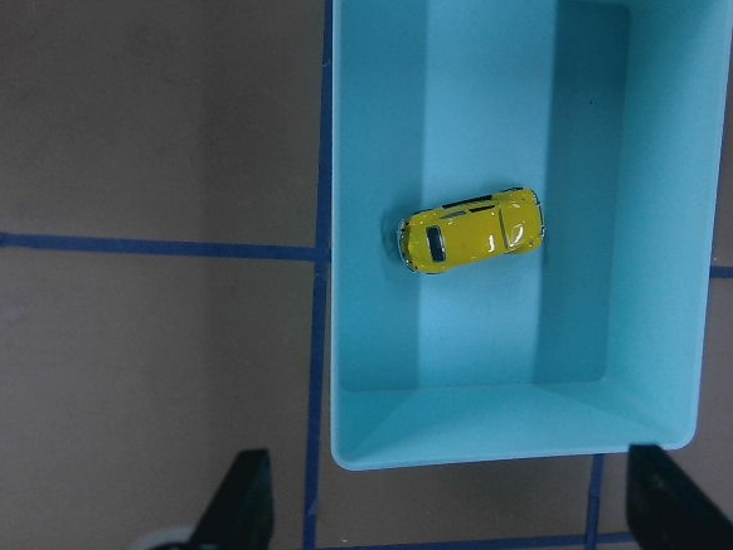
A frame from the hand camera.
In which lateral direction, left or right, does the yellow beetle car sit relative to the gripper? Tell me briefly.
Right, I think.

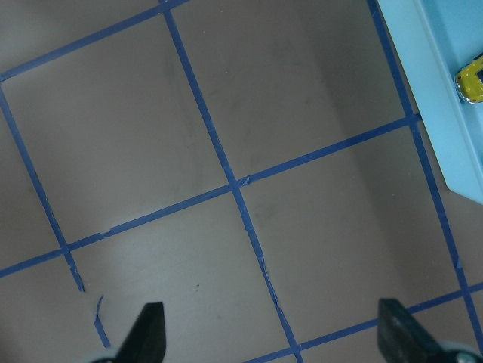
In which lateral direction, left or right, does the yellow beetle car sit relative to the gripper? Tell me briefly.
Right, I think.

